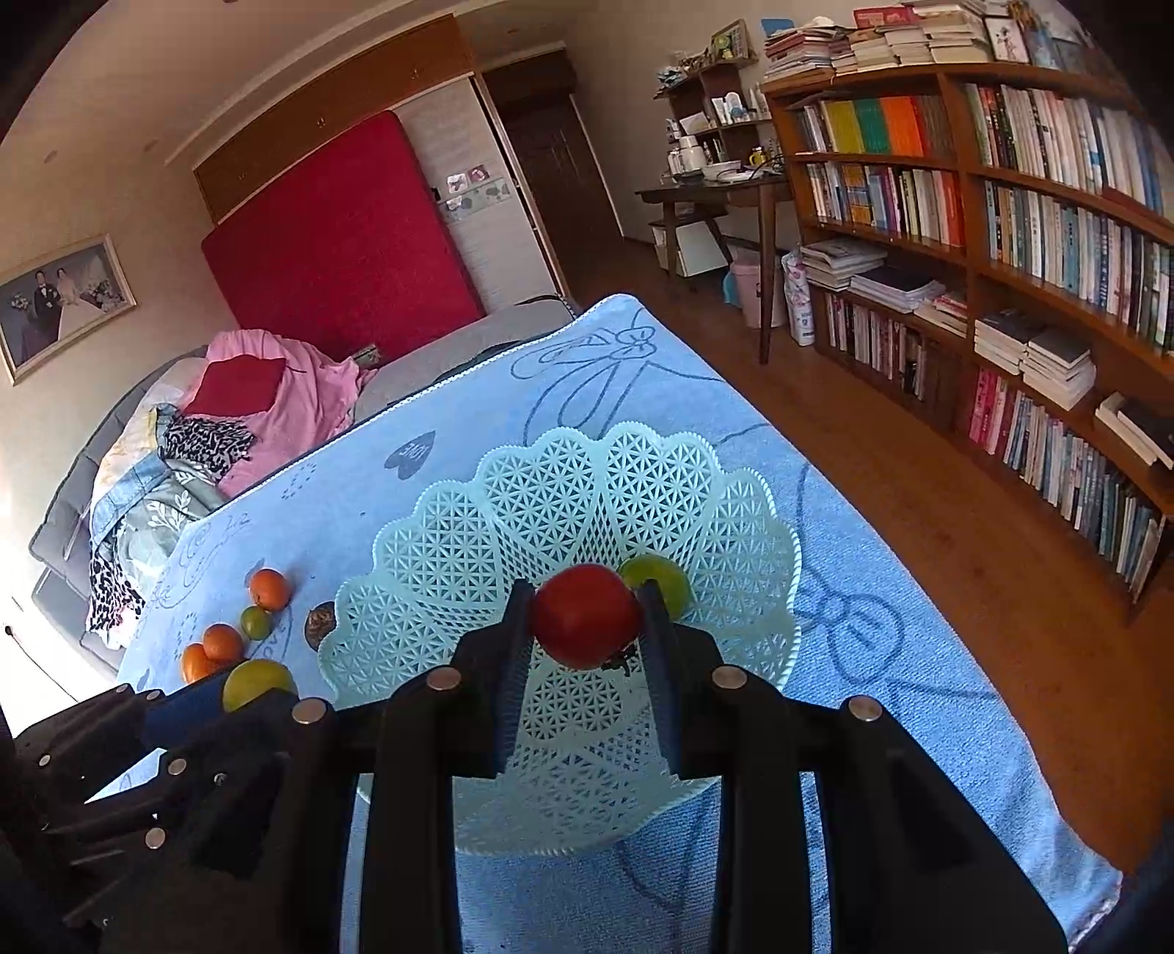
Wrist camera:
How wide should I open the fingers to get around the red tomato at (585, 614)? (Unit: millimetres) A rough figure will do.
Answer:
Roughly 27 mm.
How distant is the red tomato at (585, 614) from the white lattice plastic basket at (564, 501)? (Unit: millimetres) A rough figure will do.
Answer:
About 155 mm.
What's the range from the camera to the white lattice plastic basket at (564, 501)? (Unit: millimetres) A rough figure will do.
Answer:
Roughly 263 mm.
